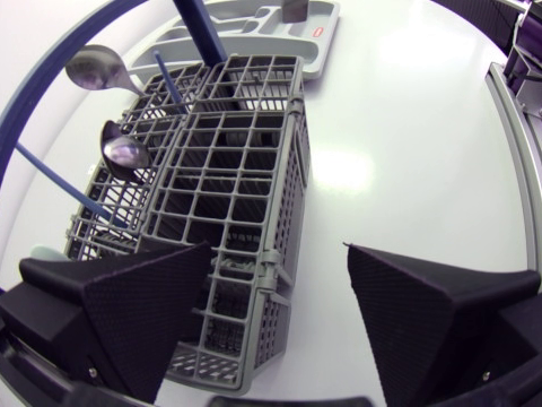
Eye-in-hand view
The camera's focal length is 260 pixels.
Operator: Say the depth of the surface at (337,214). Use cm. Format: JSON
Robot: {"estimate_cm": 23.9}
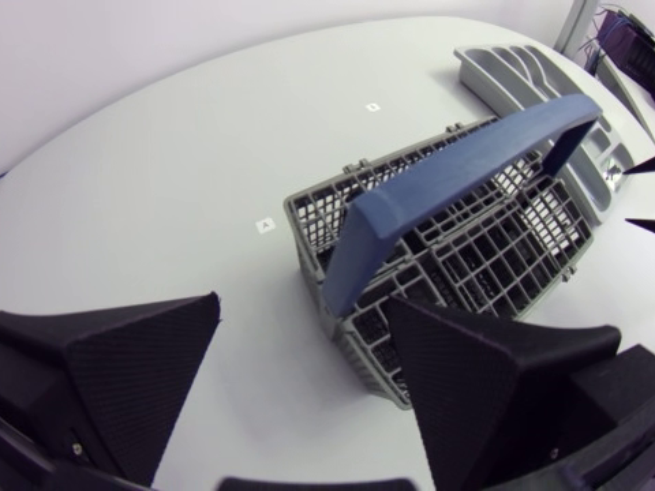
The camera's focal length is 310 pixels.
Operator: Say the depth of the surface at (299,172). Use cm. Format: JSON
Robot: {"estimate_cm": 35.5}
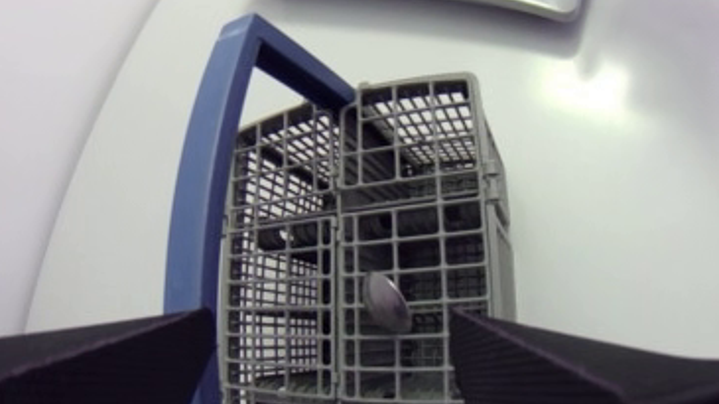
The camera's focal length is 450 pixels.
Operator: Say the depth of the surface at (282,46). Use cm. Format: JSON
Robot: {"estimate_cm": 16.9}
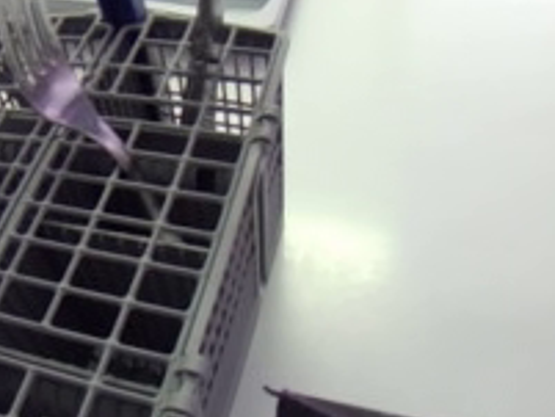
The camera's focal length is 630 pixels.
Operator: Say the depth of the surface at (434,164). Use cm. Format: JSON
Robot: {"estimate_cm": 37.4}
